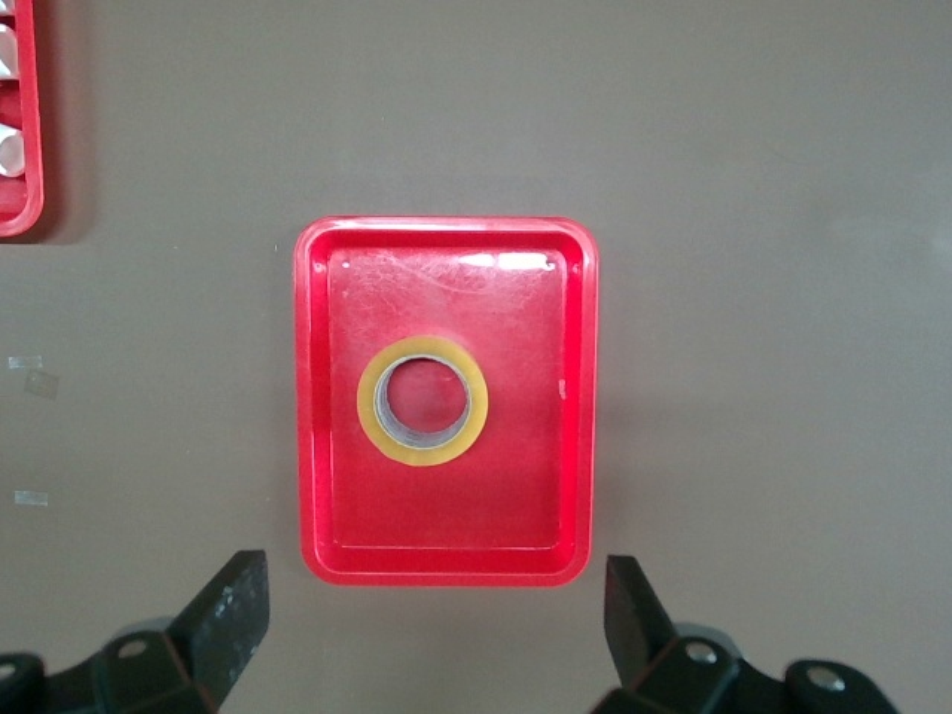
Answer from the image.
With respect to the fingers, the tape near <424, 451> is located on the left.
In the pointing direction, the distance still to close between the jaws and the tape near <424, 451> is 327 mm.
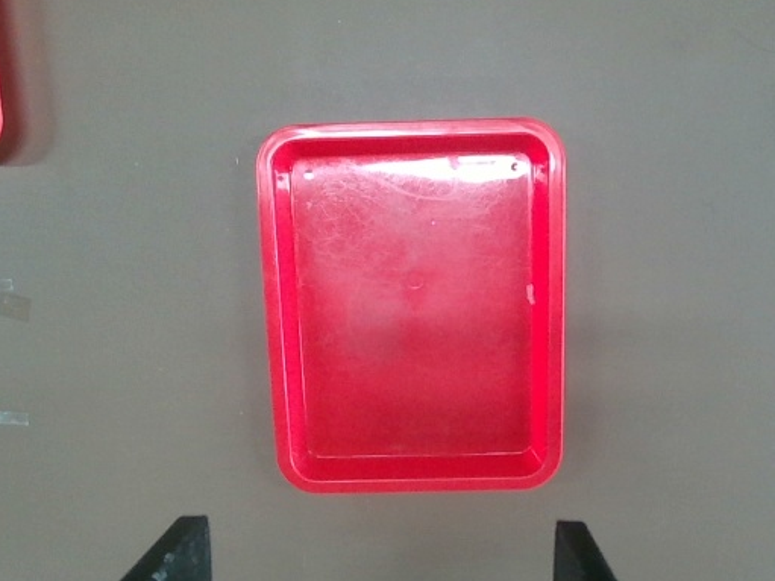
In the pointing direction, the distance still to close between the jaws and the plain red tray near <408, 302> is 394 mm.
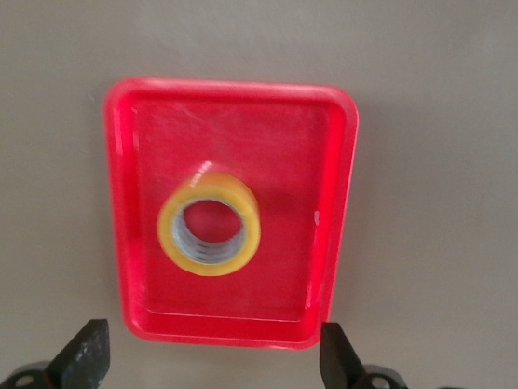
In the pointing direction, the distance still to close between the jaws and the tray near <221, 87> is 232 mm.
